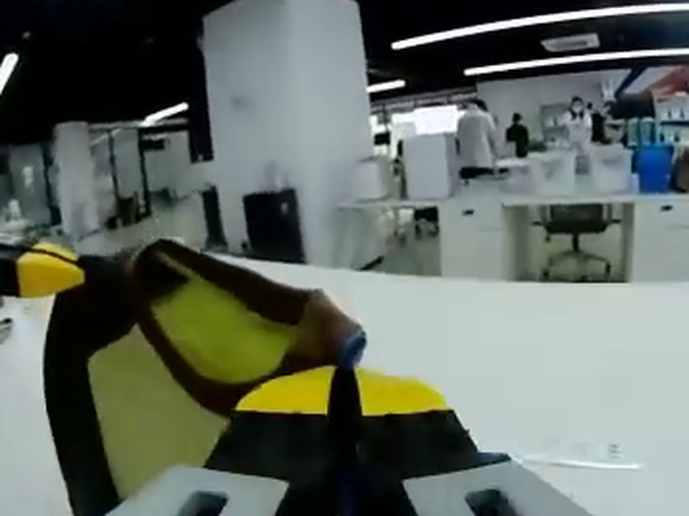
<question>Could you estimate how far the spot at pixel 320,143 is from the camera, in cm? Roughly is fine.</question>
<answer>301 cm</answer>
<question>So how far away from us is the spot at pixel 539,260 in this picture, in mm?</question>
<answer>3041 mm</answer>
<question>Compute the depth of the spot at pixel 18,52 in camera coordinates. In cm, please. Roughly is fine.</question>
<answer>284 cm</answer>
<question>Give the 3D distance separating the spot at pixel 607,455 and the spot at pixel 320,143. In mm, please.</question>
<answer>2908 mm</answer>
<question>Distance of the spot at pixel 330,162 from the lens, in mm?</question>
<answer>3097 mm</answer>
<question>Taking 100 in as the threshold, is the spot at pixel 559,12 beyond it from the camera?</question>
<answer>yes</answer>
